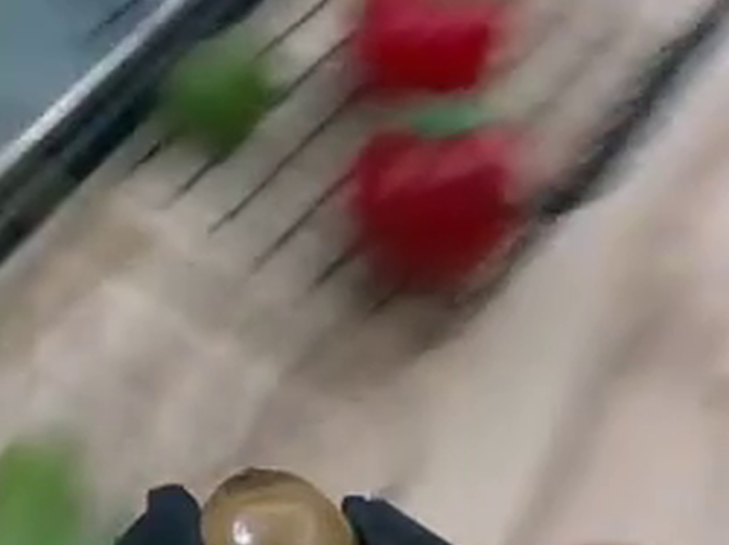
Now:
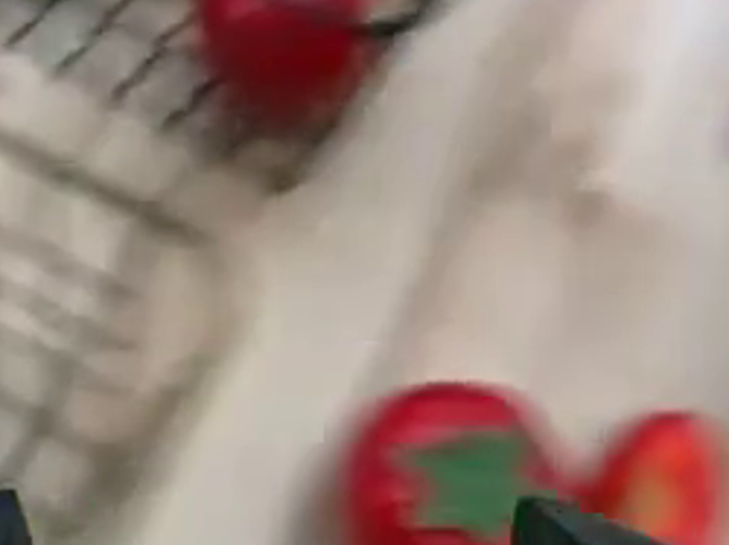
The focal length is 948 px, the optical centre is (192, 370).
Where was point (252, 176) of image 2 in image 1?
[392, 338]
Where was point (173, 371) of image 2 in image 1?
hidden
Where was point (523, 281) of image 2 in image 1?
[666, 458]
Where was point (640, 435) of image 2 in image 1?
out of view
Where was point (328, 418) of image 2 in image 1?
out of view
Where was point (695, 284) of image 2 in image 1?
out of view
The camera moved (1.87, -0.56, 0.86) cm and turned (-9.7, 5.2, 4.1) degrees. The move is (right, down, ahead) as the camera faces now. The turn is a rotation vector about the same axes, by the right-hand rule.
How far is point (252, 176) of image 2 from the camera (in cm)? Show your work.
Same point in image 1: (392, 338)
Lens distortion: small
With the camera's turn undone = (392, 338) rotated by (9.7, -5.2, -4.1) degrees = (298, 165)
Shift in x = 298 - 252 = 46 px
Pixels from centre = 298 - 192 = 106 px
Depth = (focal length * move right - pixels from centre * move ahead) / shift = (948 * 1.87 - 106 * 0.86) / 46 = (1772.76 - 91.16) / 46 = 1681.6 / 46 = 36.6 cm
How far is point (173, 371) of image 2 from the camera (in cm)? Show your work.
Same point in image 1: hidden, so can't triangulate
Estimated depth ≈ 33.7 cm
